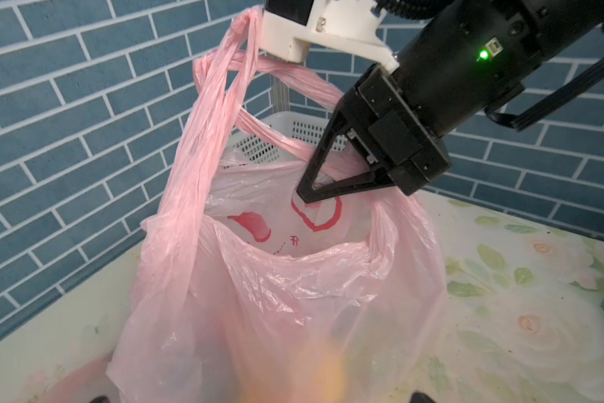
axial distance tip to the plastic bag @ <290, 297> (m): 0.089
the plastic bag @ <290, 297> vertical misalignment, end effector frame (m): 0.035 down
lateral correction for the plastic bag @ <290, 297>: right
